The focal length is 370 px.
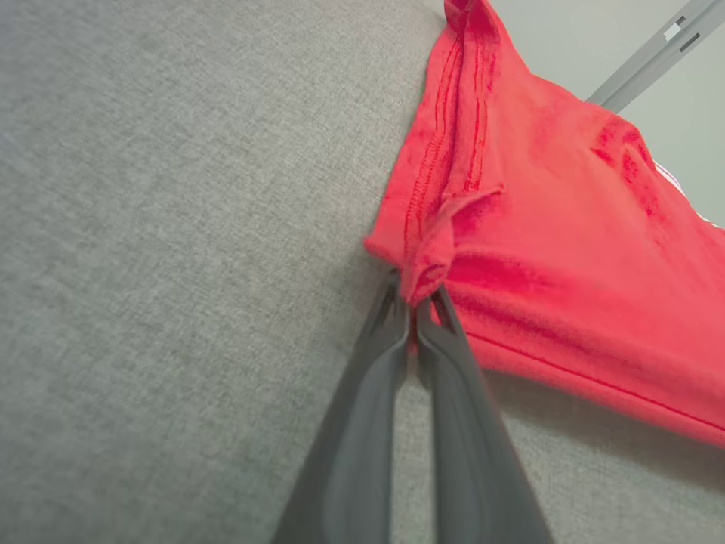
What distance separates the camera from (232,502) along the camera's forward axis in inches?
3.61

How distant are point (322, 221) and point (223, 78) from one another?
0.067m

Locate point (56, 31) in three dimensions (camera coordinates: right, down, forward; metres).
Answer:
(-0.098, -0.077, 0.120)

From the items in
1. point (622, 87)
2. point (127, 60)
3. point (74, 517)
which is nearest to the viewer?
point (74, 517)

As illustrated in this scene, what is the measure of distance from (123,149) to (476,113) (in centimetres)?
15.6

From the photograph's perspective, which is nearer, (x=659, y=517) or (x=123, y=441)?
(x=123, y=441)

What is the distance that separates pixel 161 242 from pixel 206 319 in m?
0.025

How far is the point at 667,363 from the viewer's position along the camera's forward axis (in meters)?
0.145

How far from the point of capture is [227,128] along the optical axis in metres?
0.131

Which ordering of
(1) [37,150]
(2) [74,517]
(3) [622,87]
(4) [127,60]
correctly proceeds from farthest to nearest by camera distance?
(3) [622,87] > (4) [127,60] > (1) [37,150] > (2) [74,517]

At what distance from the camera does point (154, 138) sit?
119 millimetres

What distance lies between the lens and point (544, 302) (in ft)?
0.474

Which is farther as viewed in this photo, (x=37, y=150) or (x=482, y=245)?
(x=482, y=245)

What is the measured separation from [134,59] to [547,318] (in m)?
0.174

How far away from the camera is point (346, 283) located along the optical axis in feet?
0.409

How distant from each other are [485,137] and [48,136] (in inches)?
6.61

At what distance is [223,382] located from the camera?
0.100m

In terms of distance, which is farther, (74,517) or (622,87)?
(622,87)

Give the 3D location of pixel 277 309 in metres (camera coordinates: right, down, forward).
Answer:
(-0.025, 0.011, 0.113)

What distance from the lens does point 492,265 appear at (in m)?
0.142

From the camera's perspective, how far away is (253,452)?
3.81 inches

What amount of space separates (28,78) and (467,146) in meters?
0.161

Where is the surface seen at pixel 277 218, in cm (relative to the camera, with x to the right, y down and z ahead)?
(-2.7, -1.8, 12.4)
